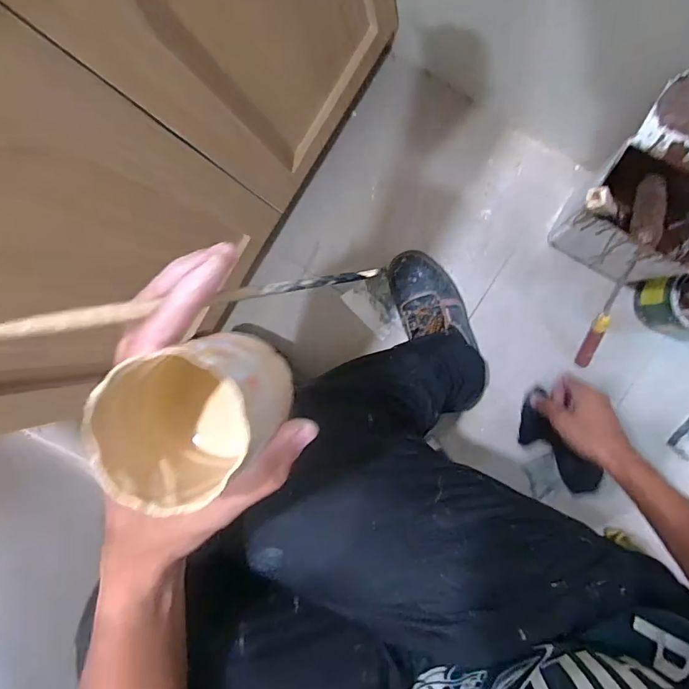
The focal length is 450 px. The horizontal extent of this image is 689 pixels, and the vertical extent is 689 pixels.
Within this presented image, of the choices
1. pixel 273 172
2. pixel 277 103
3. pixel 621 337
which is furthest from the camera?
pixel 621 337

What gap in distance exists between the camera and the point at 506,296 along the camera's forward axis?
76.1 cm

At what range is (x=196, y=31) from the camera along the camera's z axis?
0.429 m

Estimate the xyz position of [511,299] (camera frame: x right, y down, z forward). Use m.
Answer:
(0.299, -0.082, 0.758)

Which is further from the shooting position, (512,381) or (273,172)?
(512,381)

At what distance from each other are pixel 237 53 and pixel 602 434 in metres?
0.587

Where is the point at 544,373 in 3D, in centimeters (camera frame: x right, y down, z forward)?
(35.5, 4.9, 75.0)

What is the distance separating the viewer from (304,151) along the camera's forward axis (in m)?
0.693

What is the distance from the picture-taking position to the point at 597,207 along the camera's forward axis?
0.471 meters

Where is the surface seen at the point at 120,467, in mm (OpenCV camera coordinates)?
(-90, 50, 194)

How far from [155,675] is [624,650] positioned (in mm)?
307

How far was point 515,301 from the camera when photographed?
0.758m

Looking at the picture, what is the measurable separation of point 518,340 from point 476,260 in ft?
0.528

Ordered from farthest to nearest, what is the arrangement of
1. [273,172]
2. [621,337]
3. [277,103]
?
[621,337] > [273,172] > [277,103]

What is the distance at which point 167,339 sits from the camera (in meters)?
0.211

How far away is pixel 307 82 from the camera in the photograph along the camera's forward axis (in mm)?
609

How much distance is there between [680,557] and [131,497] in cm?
48.8

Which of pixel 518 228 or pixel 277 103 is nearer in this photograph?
pixel 277 103

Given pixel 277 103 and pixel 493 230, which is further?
pixel 493 230

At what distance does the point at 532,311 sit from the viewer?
2.466 ft

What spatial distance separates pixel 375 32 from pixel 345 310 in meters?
0.430

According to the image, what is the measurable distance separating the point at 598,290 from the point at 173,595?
0.729 metres

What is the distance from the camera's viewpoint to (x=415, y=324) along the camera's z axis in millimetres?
725
